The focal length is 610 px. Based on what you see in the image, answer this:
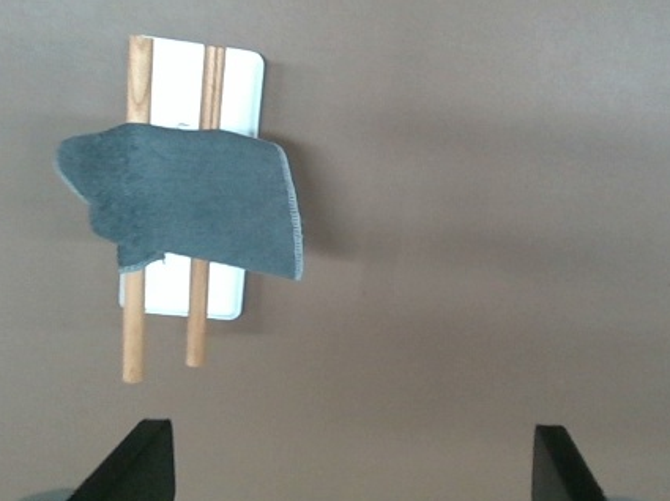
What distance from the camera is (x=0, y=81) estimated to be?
519 millimetres

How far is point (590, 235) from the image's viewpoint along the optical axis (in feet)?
1.88

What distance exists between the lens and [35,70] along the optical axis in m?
0.52

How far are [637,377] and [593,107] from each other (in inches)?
11.44

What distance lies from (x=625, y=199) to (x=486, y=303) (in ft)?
0.55

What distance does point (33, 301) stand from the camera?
0.58 meters

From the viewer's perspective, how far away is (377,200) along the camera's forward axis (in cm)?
55.8

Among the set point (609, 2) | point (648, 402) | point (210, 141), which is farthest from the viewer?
point (648, 402)

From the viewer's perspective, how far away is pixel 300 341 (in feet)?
1.96

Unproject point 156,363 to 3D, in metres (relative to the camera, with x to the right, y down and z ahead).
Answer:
(-0.166, 0.106, 0.598)

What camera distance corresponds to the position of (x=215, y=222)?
429 mm

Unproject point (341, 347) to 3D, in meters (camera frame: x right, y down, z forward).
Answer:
(0.007, 0.094, 0.600)

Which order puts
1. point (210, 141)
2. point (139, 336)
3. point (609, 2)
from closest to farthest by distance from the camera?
point (210, 141)
point (139, 336)
point (609, 2)

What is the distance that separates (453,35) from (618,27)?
0.499 feet

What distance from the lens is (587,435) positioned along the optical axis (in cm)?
63.9

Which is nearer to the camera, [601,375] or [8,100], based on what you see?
[8,100]

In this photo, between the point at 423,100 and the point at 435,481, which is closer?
the point at 423,100

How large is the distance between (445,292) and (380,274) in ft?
0.22

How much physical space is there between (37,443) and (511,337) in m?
0.47

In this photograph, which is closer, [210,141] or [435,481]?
[210,141]

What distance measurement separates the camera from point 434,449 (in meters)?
0.64

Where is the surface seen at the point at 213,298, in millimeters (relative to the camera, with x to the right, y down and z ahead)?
(-109, 43, 573)

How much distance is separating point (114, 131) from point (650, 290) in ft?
1.68
